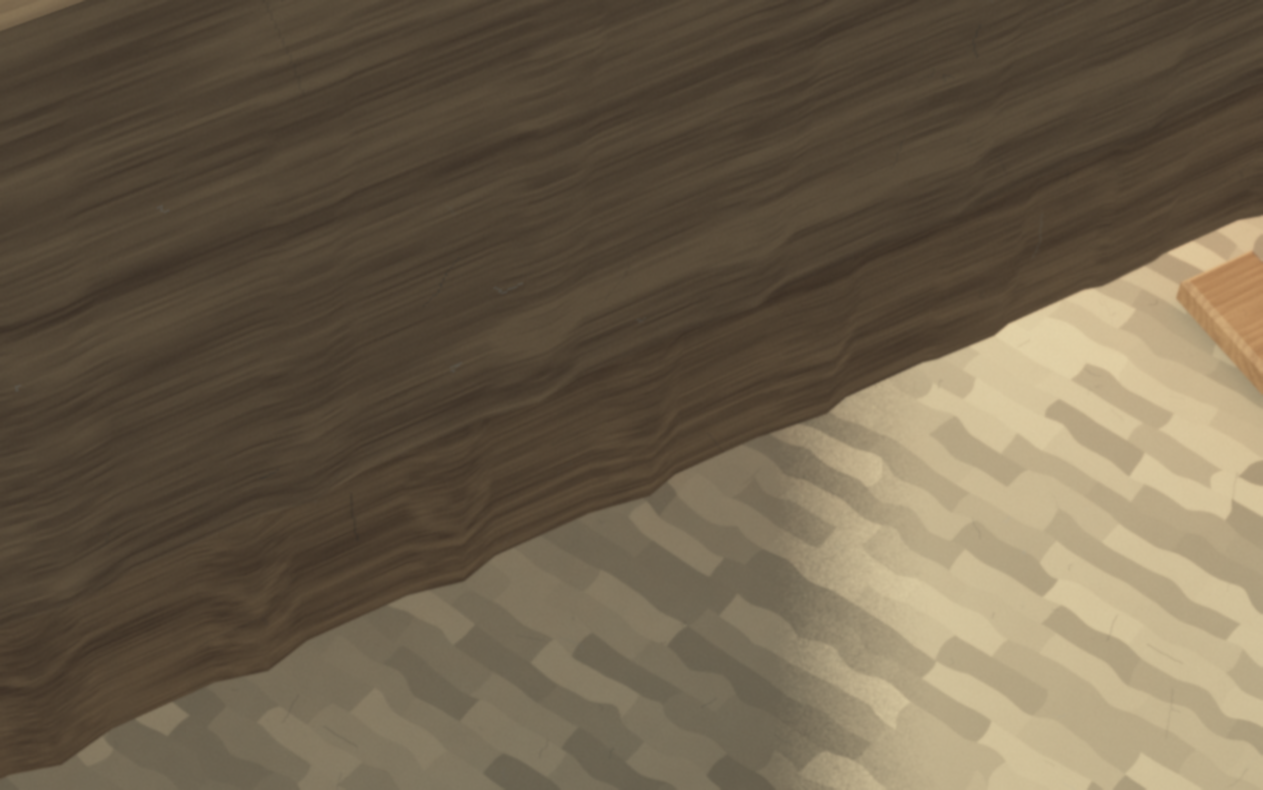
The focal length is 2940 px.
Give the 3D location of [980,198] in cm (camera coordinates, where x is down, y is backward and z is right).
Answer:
(-4.5, -67.1, 8.0)

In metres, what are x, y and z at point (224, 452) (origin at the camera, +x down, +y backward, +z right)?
(0.012, -0.588, -0.081)

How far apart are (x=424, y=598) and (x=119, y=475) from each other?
0.322 metres

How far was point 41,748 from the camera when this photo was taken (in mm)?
693

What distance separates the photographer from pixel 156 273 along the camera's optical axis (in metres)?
0.539

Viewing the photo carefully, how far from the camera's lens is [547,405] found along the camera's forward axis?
2.311 ft

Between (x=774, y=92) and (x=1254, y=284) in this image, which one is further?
(x=1254, y=284)

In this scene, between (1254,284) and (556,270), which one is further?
(1254,284)

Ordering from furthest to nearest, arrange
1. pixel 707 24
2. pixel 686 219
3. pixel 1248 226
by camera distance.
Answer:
pixel 1248 226
pixel 686 219
pixel 707 24

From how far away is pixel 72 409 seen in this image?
553 millimetres

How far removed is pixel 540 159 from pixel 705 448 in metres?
0.199

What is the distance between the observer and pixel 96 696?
0.693m

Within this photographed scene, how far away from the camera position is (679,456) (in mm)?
756

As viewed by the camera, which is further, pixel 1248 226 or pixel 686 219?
pixel 1248 226

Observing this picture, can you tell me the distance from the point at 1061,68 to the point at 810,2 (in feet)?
0.291

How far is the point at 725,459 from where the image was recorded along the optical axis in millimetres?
930

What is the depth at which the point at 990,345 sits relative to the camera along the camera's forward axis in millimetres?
963

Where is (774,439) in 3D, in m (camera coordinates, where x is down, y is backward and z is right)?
(0.014, -0.935, 0.045)

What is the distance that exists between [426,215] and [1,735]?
194 millimetres

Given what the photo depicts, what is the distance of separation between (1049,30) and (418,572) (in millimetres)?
210

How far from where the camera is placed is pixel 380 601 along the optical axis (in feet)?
2.396

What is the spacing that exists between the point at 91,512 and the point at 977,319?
0.289 meters

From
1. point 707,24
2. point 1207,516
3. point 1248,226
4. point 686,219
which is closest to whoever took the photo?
point 707,24
